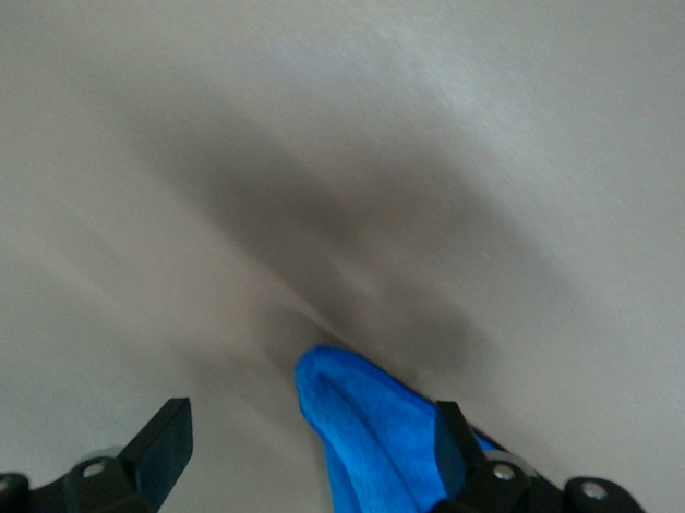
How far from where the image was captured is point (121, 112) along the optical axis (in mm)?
163

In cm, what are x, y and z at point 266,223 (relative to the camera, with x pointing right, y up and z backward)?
(-3.0, 1.3, -16.9)

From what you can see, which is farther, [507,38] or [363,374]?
[363,374]

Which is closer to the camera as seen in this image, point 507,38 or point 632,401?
point 507,38

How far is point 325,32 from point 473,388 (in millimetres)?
152

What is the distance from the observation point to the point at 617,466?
18.2 centimetres

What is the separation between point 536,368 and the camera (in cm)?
17.3

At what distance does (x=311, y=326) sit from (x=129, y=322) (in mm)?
83

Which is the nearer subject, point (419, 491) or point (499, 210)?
point (499, 210)

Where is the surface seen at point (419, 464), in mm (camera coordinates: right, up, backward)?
(33, -89, -179)

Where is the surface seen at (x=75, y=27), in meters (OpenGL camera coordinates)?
(-0.099, 0.085, -0.156)

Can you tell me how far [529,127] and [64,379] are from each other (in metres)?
0.231

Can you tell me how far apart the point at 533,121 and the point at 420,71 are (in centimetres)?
4.4

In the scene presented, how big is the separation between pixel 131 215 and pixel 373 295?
0.105 meters

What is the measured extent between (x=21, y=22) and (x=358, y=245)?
152 mm

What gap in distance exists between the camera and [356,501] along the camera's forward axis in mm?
182

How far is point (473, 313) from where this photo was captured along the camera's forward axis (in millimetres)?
170

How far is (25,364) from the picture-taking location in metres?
0.200

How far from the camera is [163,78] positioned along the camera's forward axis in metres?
0.158

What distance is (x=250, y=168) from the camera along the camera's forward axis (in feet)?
0.537

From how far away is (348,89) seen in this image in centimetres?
15.2
